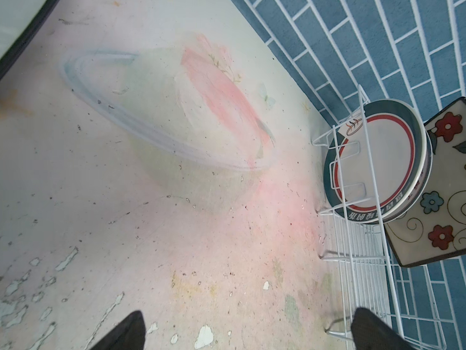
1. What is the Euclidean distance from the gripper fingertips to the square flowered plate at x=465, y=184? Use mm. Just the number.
390
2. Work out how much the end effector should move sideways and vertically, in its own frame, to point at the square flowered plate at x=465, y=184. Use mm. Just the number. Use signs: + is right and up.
(319, -45)
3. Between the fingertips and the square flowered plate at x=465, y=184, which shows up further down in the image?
the fingertips
